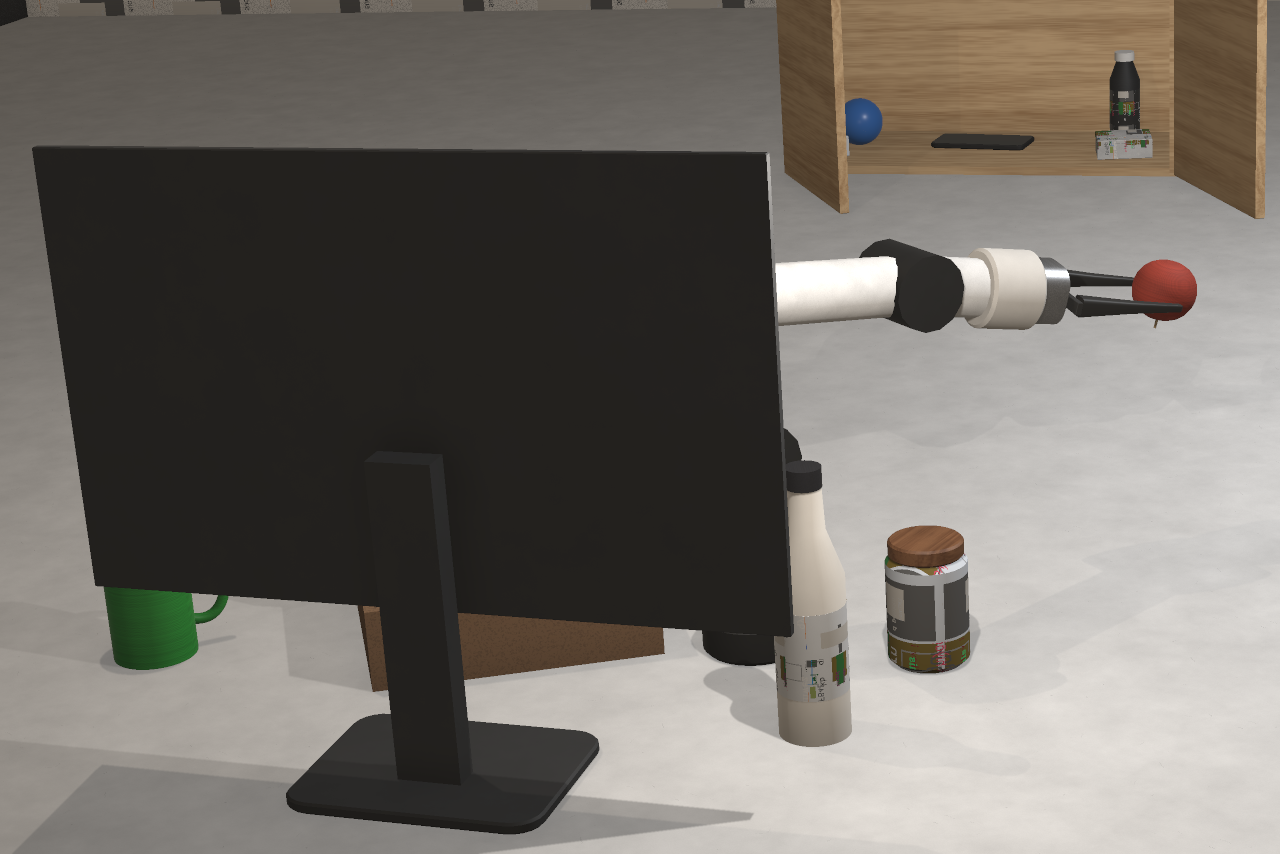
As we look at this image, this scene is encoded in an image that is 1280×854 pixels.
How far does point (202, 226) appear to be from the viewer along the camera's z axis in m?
1.974

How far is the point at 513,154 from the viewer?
73.57 inches

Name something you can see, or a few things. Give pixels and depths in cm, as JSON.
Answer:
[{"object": "bottle", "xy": [817, 623], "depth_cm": 204.3}, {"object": "jar", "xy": [927, 599], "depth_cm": 217.0}]

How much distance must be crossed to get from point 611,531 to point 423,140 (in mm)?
2578

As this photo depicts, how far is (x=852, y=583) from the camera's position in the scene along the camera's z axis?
7.879 feet

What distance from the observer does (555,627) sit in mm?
2250

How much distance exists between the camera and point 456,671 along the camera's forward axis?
2.013 m

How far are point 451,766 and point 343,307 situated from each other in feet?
1.232

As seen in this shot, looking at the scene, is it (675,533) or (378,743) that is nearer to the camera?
(675,533)

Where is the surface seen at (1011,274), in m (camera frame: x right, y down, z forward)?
(0.334, -0.137, 2.300)

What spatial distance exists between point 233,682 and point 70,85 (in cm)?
313.2

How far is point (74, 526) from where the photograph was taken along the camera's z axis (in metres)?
2.692

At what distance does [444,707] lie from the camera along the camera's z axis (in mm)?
2013

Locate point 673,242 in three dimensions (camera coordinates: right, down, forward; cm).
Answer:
(2.4, -13.3, 185.0)

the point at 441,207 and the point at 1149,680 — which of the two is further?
the point at 1149,680

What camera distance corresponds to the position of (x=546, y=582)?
6.485 ft

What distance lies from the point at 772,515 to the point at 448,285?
29.7 cm

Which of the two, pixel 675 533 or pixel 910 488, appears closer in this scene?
pixel 675 533
